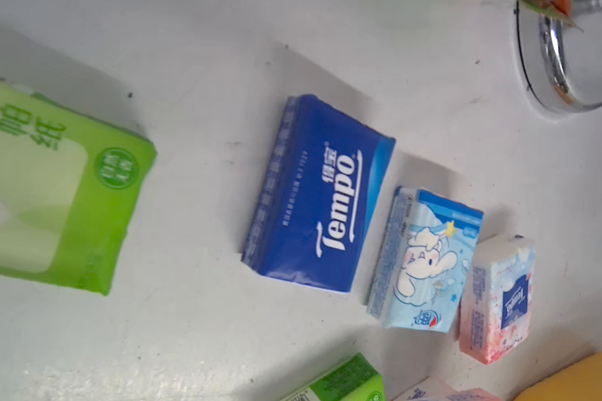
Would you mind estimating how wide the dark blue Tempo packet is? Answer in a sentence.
To grasp the dark blue Tempo packet, the gripper must open about 53 mm.
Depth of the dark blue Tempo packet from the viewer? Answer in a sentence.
The estimated depth of the dark blue Tempo packet from the camera is 162 mm.
